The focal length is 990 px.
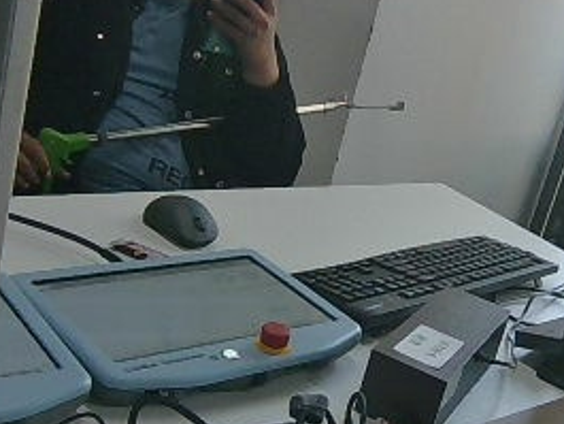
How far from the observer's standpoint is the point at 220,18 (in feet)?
5.39

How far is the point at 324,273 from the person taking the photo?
1.19m

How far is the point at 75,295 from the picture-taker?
979mm

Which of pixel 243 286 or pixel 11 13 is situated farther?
pixel 243 286

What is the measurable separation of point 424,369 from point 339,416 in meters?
0.09

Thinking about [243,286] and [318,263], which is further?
[318,263]

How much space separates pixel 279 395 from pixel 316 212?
543 mm

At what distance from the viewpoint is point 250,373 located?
91.5cm

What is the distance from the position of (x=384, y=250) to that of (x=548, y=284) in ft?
0.80

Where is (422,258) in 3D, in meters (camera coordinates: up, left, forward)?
(-0.062, -0.187, 1.307)

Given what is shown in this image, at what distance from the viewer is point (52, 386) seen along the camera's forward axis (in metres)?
0.82

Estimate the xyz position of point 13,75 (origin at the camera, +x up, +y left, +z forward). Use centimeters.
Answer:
(4.9, 9.6, 37.8)

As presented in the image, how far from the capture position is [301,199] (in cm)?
149.5

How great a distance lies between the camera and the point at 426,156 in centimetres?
262.4

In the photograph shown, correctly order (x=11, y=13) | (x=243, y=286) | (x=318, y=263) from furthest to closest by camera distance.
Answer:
(x=318, y=263) > (x=243, y=286) > (x=11, y=13)

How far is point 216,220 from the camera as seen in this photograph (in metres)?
1.32

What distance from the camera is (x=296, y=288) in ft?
3.60

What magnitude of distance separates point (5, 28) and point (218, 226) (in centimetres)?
93.5

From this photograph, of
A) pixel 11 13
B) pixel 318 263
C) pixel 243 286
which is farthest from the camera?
pixel 318 263

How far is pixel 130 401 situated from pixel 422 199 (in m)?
0.87

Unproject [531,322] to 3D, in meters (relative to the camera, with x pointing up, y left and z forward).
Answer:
(-0.142, -0.318, 1.237)

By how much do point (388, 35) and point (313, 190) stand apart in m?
0.92
